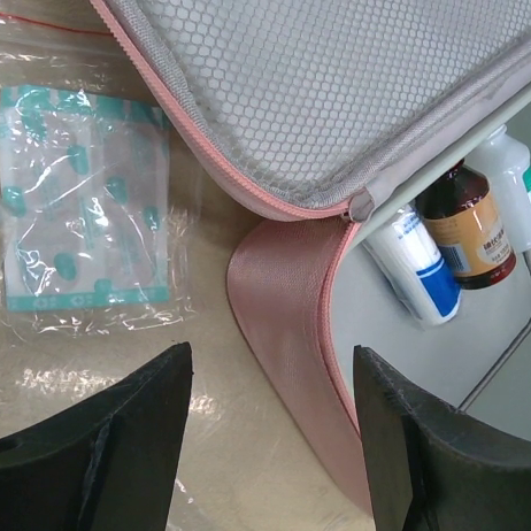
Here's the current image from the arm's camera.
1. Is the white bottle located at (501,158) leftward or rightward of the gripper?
Right
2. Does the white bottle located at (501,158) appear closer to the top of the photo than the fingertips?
Yes
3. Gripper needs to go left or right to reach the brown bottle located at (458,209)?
Right
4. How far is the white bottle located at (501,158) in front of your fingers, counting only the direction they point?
159 mm
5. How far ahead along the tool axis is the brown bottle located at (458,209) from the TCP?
126 mm
